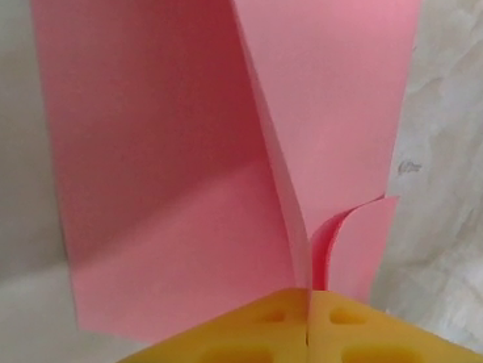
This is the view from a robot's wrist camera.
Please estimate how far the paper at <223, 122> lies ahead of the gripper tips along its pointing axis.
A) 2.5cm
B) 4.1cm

A

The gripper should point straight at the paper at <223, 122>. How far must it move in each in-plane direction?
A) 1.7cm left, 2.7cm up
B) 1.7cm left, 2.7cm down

A

